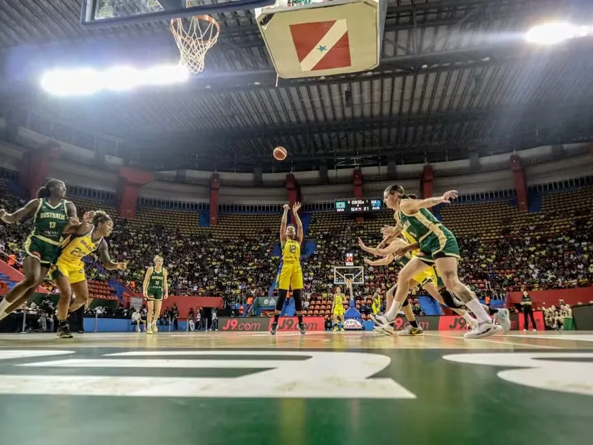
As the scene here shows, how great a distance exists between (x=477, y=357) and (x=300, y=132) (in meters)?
19.0

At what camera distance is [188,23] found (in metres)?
11.0

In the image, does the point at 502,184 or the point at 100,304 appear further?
the point at 502,184

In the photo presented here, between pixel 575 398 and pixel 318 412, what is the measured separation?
1.88ft

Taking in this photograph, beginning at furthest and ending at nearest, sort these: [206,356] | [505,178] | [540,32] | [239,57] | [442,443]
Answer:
[505,178], [239,57], [540,32], [206,356], [442,443]

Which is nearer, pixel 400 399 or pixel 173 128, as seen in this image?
pixel 400 399

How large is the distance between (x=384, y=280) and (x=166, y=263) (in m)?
12.0

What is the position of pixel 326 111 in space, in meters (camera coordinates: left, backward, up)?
(-1.43, -18.99, 5.24)

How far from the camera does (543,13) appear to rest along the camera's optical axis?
1155 cm

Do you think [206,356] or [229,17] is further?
[229,17]

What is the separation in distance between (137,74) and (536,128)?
63.0 feet

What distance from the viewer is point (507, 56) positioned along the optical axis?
43.5ft

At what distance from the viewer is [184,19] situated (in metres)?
11.0

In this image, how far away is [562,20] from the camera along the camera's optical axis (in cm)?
1149

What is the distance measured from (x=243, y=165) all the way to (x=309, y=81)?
1248 cm

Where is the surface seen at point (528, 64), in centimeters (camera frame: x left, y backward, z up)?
(-858, -1512, 583)

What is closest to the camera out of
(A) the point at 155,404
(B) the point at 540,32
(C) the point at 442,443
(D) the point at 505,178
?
(C) the point at 442,443

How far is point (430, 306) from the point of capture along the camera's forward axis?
771 inches

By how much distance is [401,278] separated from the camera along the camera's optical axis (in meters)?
5.28

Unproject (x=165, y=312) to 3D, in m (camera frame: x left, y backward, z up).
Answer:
(6.08, -18.37, -4.17)

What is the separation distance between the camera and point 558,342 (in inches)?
134

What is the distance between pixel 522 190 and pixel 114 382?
26.3 m

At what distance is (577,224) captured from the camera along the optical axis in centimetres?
2126
